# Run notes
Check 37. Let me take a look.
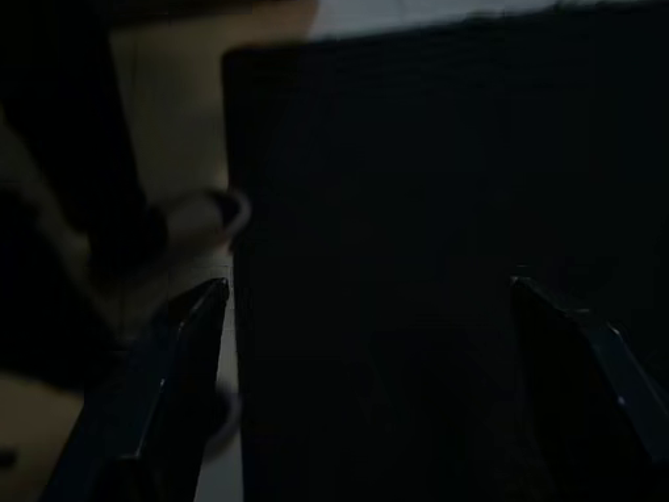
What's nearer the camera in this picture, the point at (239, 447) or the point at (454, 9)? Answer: point at (239, 447)
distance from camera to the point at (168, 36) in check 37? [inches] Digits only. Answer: 35.8
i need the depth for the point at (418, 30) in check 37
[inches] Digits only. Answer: 35.1
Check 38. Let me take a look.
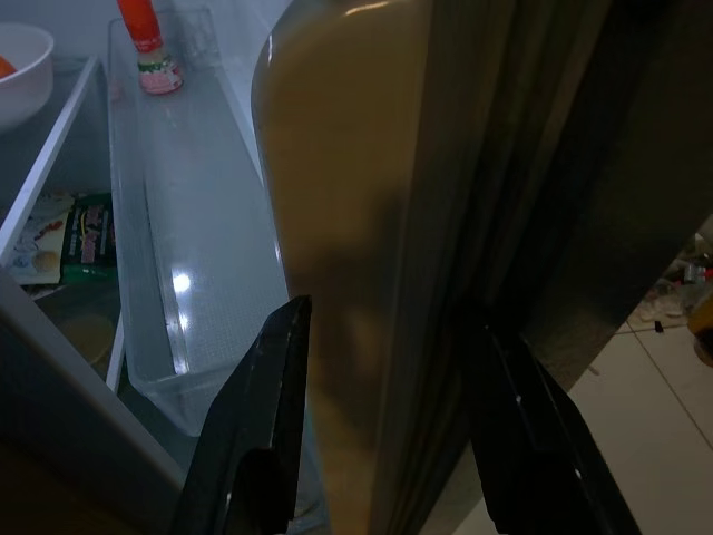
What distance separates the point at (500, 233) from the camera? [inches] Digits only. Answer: 3.9
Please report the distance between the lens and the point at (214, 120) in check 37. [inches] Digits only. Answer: 32.6
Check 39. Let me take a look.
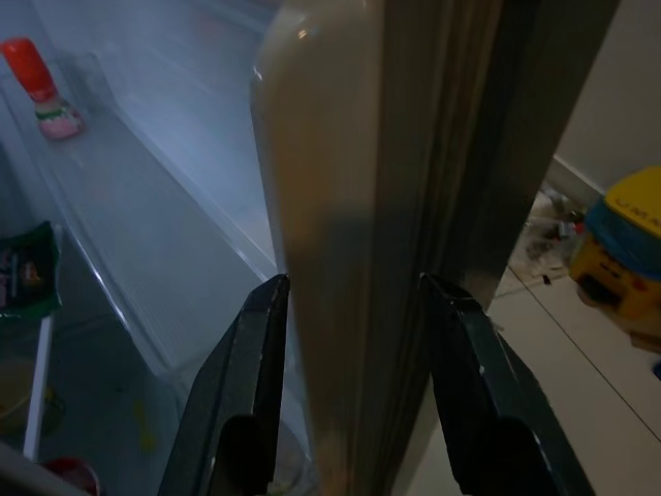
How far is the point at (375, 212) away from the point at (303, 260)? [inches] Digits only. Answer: 1.1
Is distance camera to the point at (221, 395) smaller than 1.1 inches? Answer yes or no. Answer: No
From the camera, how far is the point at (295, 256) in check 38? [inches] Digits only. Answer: 4.2
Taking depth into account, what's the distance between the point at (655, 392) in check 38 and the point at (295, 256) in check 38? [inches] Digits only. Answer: 35.1
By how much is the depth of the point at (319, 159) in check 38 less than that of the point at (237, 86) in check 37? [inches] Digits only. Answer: 30.1
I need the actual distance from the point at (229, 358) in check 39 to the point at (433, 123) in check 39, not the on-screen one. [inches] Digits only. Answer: 2.9
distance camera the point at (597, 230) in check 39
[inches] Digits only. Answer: 34.0
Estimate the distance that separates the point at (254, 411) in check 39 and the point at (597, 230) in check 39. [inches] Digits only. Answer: 38.4
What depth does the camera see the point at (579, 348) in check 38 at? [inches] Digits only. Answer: 5.0
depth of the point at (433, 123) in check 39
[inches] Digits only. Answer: 4.2
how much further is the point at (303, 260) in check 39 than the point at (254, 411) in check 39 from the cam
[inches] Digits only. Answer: 2.0
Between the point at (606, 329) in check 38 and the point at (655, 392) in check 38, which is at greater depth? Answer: point at (655, 392) in check 38
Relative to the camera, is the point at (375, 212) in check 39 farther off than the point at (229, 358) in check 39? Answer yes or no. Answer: Yes
